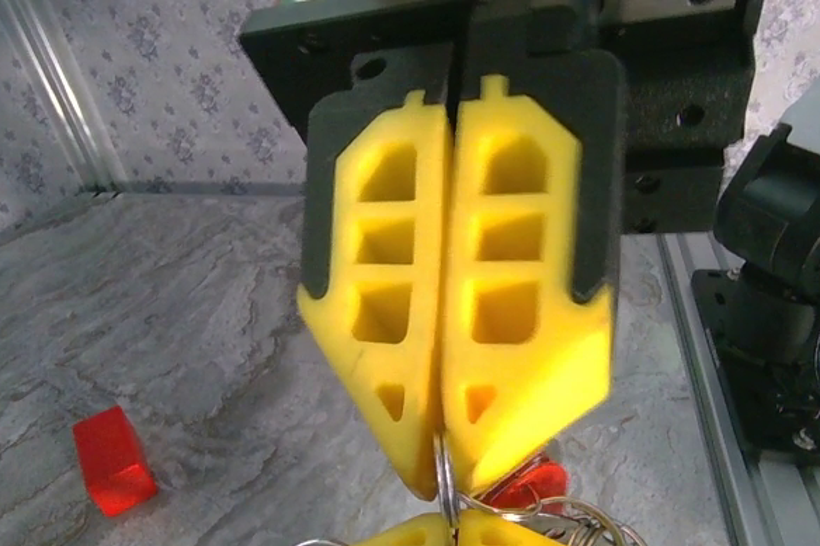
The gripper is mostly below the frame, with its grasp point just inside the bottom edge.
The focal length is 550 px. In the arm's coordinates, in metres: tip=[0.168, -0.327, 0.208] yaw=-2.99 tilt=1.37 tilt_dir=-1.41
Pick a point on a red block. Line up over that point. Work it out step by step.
Red block: at (117, 473)
Going straight down, the gripper lands at: (451, 544)
Gap right in the image ≈ -0.200 m
Gap up in the image ≈ 0.148 m
Image right, in the arm's axes = (cos(yaw), sin(yaw)) = (cos(-2.99), sin(-2.99)) = (-0.989, -0.151)
Image up, in the arm's axes = (-sin(yaw), cos(yaw)) = (0.151, -0.989)
Move = gap right × image right + gap up × image up = -0.200 × (-0.989, -0.151) + 0.148 × (0.151, -0.989) = (0.220, -0.116) m
Target = tip + move = (0.168, -0.327) + (0.220, -0.116) = (0.388, -0.443) m
Length of the move = √(0.220² + (-0.116)²) = 0.249 m
Lined up already (within 0.02 m)? 0.249 ≥ 0.02, so no
